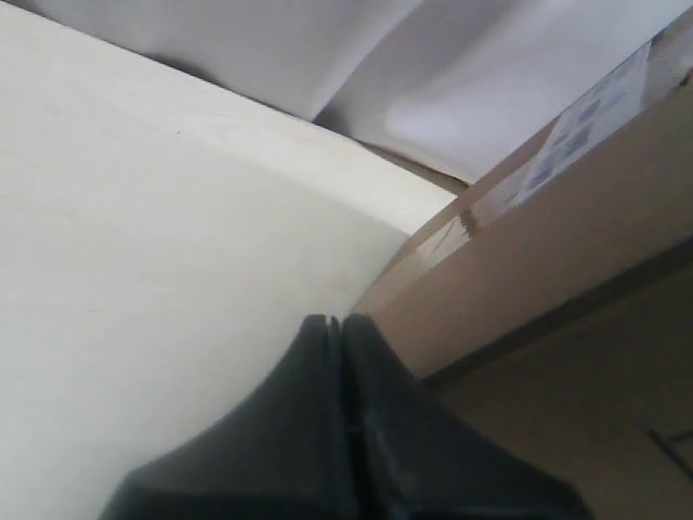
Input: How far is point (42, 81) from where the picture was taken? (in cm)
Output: 26.8 centimeters.
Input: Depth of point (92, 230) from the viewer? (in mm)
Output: 238 millimeters.
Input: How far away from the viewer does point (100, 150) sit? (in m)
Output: 0.263 meters.
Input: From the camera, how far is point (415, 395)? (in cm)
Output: 8.3 centimeters.
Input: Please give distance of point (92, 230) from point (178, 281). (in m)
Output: 0.043 meters.
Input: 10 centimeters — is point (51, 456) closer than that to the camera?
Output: No.
